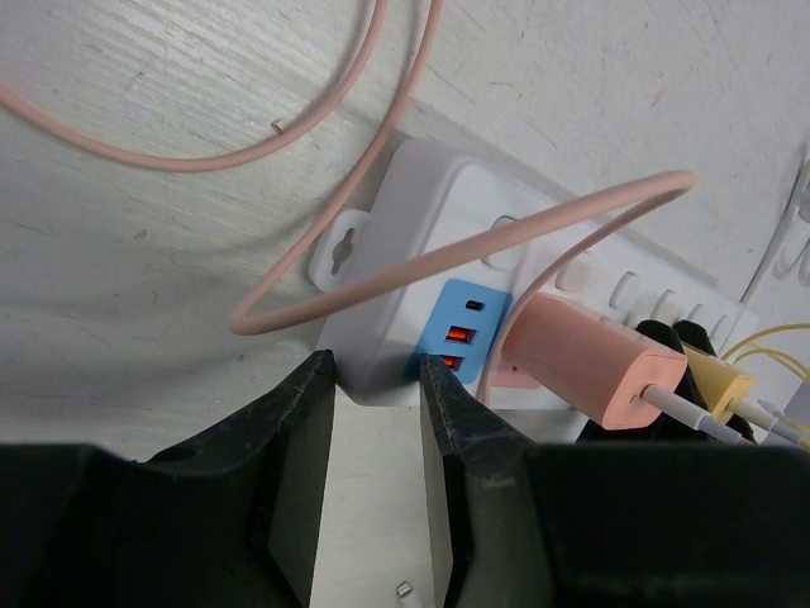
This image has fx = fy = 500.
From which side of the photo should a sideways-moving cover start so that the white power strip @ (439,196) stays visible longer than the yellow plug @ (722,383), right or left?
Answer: right
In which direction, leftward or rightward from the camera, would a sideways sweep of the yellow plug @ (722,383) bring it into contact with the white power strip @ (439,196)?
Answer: leftward
